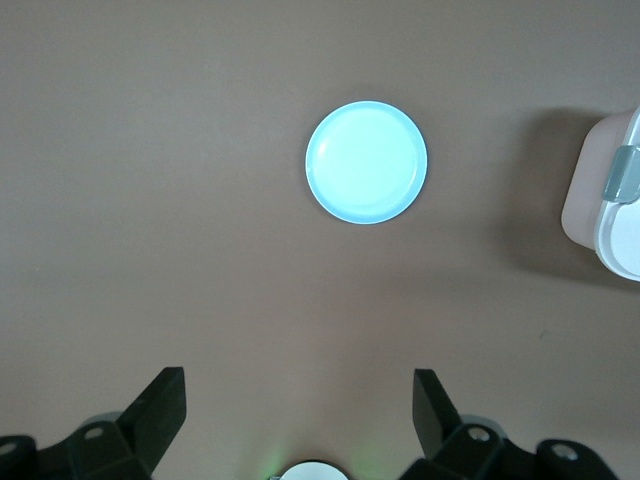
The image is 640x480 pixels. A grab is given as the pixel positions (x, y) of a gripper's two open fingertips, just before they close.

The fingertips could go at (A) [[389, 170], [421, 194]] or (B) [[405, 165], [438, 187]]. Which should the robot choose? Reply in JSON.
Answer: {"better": "A", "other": "finger_hits_object"}

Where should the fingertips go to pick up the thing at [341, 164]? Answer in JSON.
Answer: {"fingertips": [[314, 127], [359, 161]]}

